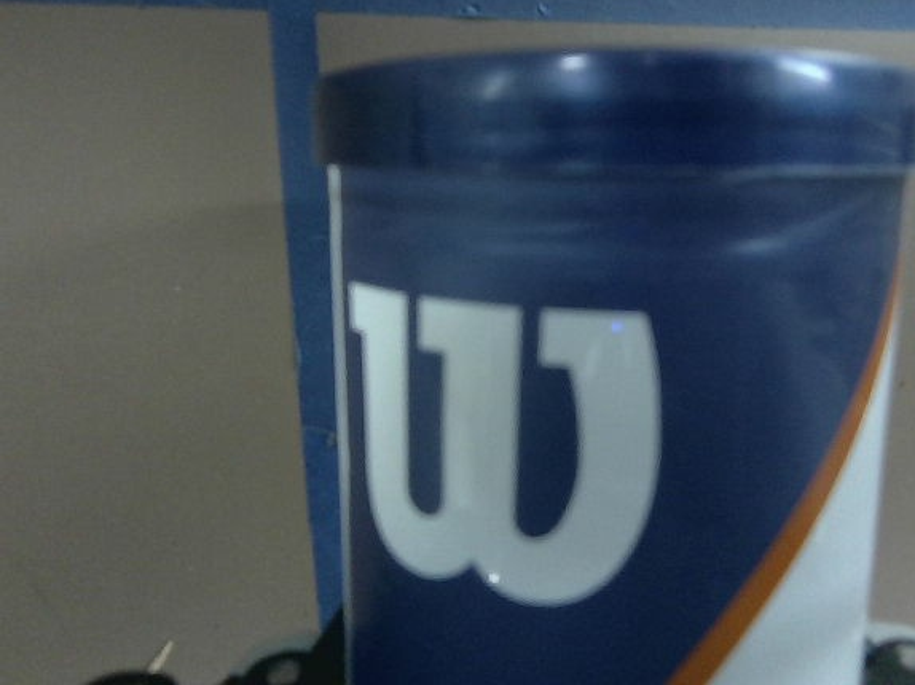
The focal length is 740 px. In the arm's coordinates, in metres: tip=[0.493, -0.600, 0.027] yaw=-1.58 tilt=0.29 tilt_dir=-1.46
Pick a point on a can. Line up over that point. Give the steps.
Can: pixel (614, 262)
Going straight down, the gripper lands at: (560, 560)
Error right in the picture: about 0.020 m
Error up in the picture: about 0.065 m
Picture right, in the arm's axes = (cos(yaw), sin(yaw)) = (cos(-1.58), sin(-1.58)) = (-0.009, -1.000)
Picture up, in the arm's axes = (-sin(yaw), cos(yaw)) = (1.000, -0.009)
Move = error right * picture right + error up * picture up = 0.020 * (-0.009, -1.000) + 0.065 * (1.000, -0.009) = (0.065, -0.021) m
New position = tip + move = (0.493, -0.600) + (0.065, -0.021) = (0.558, -0.621) m
Distance to move = sqrt(0.065^2 + (-0.021)^2) = 0.068 m
Already lined up (within 0.02 m)? 0.068 >= 0.02, so no
